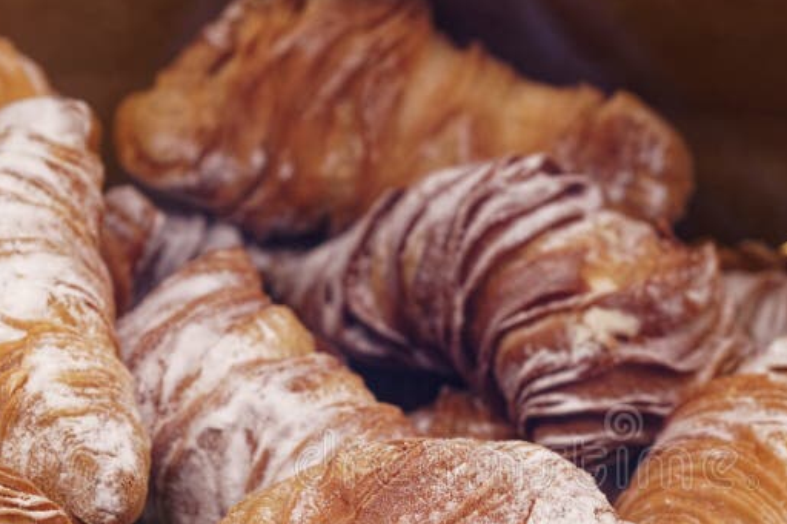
(1) Can I get the width of the curved croissant-shaped pastry near (521, 298)? No need to be exact.
Solution: approx. 6 cm
(2) The curved croissant-shaped pastry near (521, 298) — depth? No need to be exact.
Solution: approx. 46 cm
